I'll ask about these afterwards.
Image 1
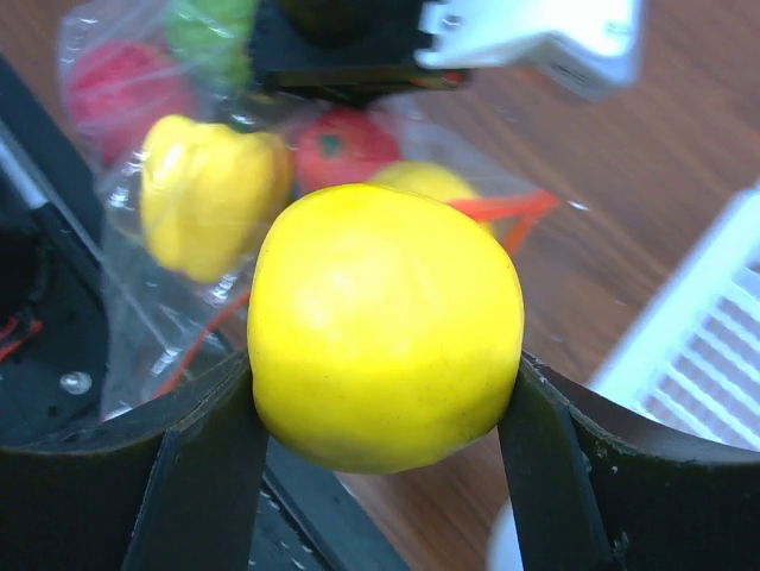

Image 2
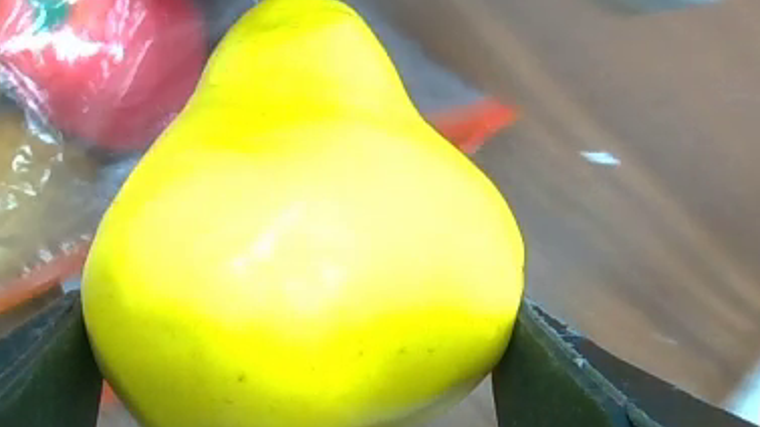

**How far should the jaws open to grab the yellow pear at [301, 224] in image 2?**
About 65 mm across.

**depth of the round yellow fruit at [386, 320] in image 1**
The camera is 98 mm from the round yellow fruit at [386, 320] in image 1.

